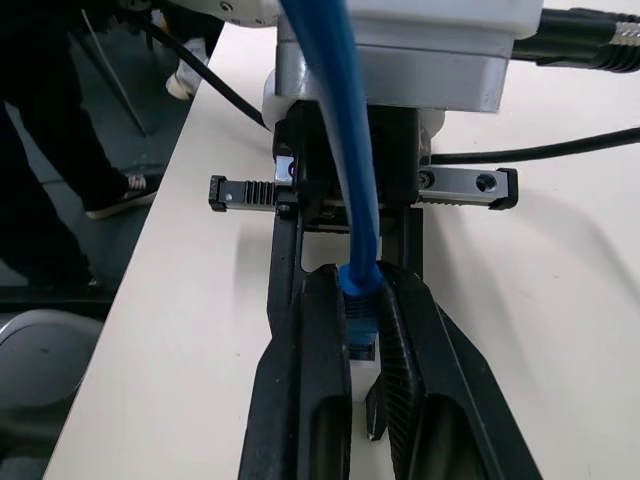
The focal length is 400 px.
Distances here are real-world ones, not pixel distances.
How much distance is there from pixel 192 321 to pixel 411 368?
111mm

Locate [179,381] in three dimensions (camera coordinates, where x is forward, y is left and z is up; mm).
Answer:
(140, 49, -50)

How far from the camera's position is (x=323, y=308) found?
0.240 feet

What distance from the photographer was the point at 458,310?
0.519 ft

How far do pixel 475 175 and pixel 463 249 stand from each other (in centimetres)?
6.1

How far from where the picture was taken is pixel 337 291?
7.8 centimetres

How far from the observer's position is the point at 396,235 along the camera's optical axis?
0.122 m

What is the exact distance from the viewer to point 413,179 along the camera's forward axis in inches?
4.09

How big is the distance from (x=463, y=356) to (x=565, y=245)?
0.465 ft

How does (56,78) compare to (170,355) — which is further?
(56,78)

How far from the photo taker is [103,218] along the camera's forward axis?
1.039 m

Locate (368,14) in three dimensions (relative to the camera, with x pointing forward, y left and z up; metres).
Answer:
(0.070, -0.010, 0.041)

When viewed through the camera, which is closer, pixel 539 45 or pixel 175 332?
pixel 539 45

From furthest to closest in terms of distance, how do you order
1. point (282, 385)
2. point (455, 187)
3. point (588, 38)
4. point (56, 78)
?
point (56, 78) → point (455, 187) → point (588, 38) → point (282, 385)

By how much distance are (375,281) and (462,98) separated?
0.134 ft

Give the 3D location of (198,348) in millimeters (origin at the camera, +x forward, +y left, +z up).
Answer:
(147, 44, -40)

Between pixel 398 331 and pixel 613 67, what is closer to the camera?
pixel 398 331

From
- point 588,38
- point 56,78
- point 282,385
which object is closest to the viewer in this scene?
point 282,385

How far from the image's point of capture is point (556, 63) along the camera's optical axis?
3.62 inches

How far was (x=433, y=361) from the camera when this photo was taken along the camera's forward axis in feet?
0.208

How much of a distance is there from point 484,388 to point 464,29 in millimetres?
63

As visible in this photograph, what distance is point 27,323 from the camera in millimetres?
271

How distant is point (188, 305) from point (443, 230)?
0.381 ft
